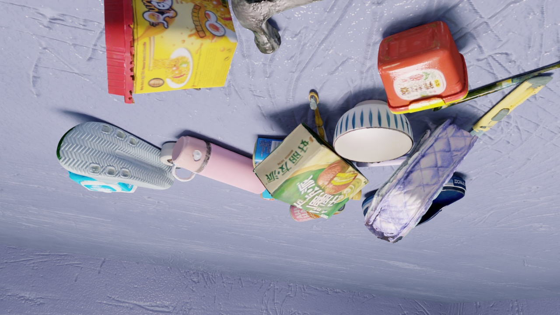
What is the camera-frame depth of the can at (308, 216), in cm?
100.2
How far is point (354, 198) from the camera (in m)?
0.847
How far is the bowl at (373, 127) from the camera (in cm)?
60.9
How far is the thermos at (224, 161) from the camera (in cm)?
79.6
